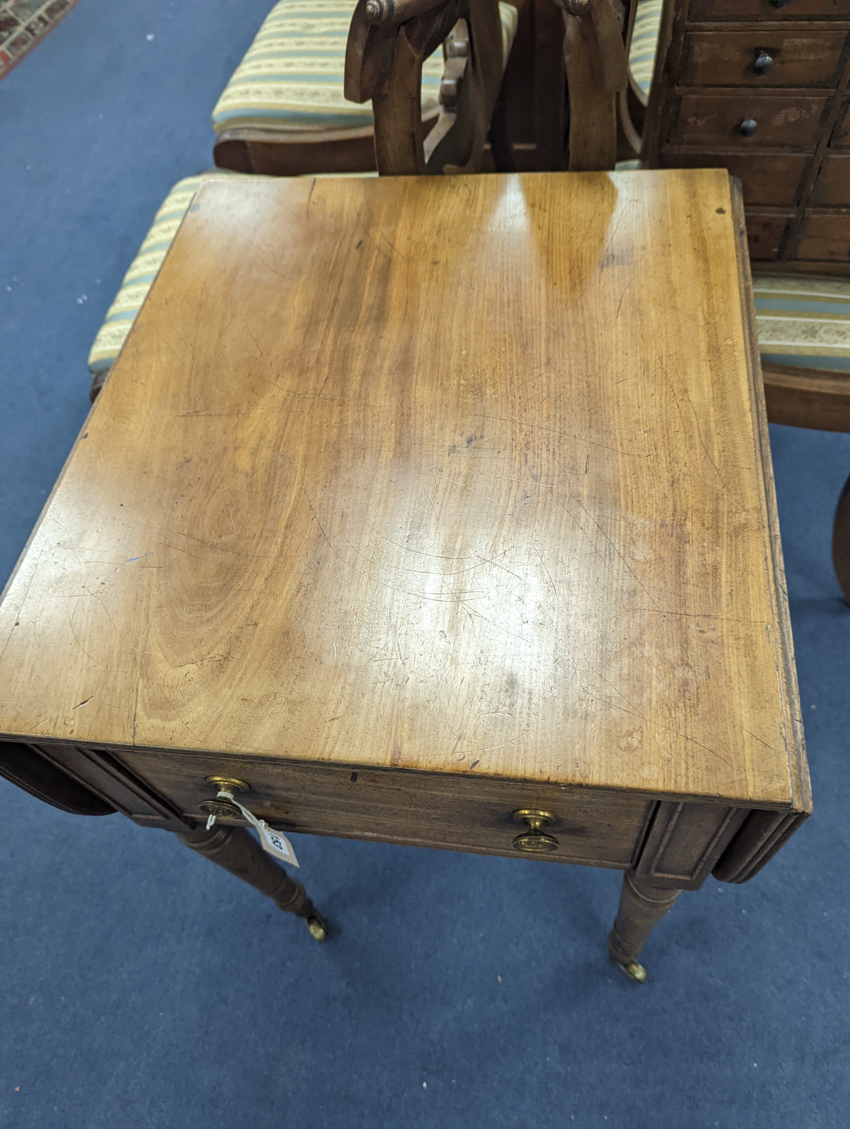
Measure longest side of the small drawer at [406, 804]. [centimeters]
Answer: From one end to the other, the small drawer at [406, 804] is roughly 38.9cm.
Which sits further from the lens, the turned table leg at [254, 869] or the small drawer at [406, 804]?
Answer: In this photo, of the small drawer at [406, 804] and the turned table leg at [254, 869], the more distant one is the turned table leg.
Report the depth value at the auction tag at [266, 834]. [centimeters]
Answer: The auction tag at [266, 834] lies at roughly 68.1cm from the camera.
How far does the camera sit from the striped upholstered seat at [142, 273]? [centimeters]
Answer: The distance between the lens and the striped upholstered seat at [142, 273] is 115.3cm.
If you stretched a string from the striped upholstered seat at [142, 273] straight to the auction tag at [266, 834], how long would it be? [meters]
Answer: The direct distance between the striped upholstered seat at [142, 273] and the auction tag at [266, 834] works out to 0.790m.
